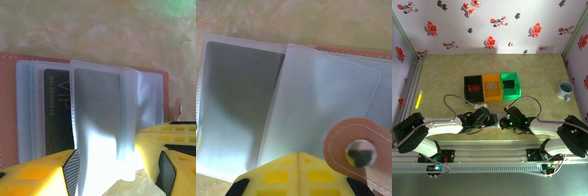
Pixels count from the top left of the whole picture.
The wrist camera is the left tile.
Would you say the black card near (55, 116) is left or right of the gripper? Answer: left
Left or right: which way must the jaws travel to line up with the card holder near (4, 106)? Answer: left
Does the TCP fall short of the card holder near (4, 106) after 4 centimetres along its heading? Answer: nope
